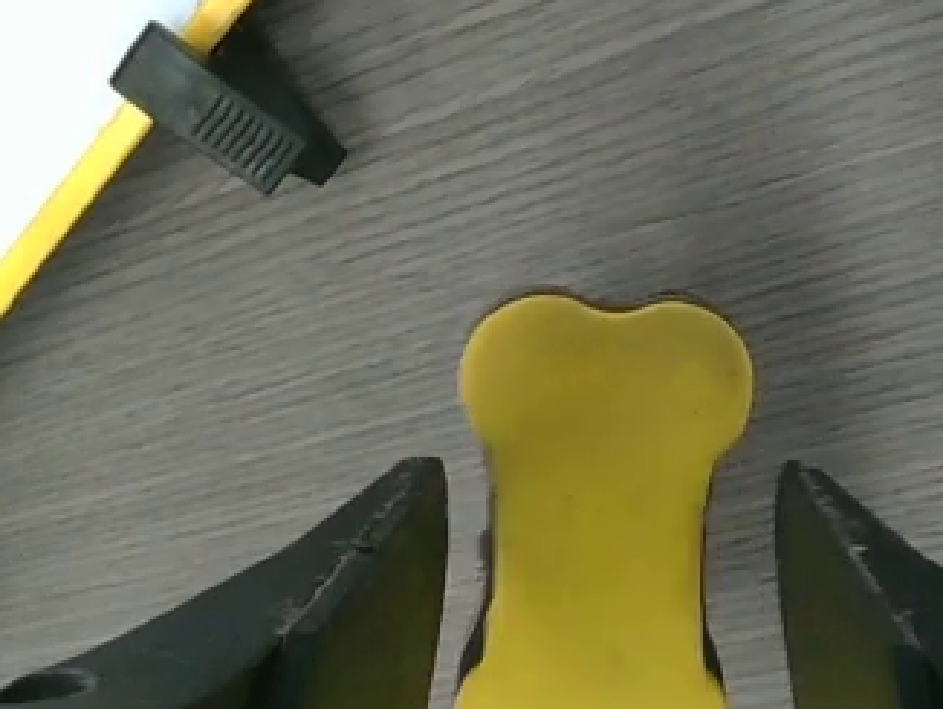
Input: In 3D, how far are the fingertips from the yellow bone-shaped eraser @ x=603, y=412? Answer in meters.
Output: About 0.017 m
